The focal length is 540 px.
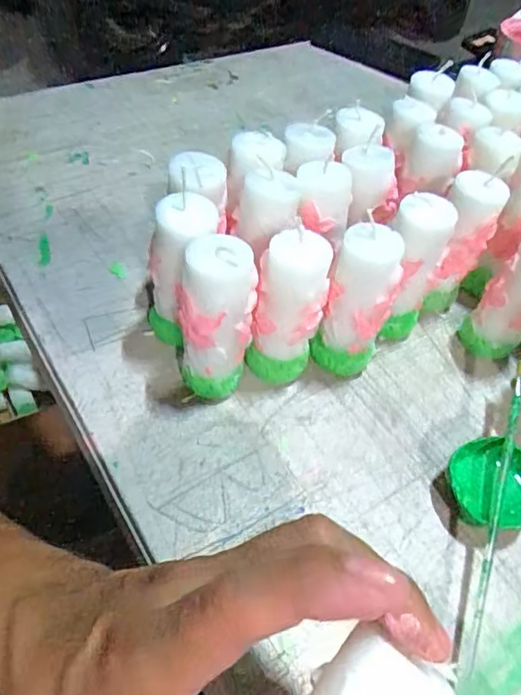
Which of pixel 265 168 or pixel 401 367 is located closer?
pixel 265 168

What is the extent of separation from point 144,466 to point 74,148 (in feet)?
1.174

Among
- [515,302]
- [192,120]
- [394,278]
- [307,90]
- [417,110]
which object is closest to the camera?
[394,278]

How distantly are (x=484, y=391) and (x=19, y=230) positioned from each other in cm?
38.8

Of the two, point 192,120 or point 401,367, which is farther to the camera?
point 192,120

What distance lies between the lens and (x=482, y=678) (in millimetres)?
273

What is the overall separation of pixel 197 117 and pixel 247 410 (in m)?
0.381

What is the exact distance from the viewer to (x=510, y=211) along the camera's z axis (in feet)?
1.289

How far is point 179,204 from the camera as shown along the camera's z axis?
0.310 meters

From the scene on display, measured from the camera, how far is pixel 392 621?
6.64 inches

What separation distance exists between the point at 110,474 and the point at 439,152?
31.9 centimetres

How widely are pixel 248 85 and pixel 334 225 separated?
0.370 metres

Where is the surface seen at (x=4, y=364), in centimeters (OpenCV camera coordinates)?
(-56.6, 3.7, 119.9)

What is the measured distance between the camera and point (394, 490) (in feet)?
1.088

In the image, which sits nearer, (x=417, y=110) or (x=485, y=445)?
(x=485, y=445)

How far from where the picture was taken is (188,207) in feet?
1.022

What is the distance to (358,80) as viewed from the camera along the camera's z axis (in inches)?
26.65

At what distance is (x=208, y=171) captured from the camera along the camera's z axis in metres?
0.343

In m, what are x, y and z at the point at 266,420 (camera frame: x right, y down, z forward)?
(0.004, 0.048, 0.355)

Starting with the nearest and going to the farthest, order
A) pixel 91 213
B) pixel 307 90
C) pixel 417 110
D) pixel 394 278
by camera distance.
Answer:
1. pixel 394 278
2. pixel 417 110
3. pixel 91 213
4. pixel 307 90

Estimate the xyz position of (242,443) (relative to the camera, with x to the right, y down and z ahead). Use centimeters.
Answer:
(-1.2, 6.1, 34.5)

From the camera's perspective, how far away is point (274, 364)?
14.02 inches

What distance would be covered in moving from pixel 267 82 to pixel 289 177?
1.171 ft
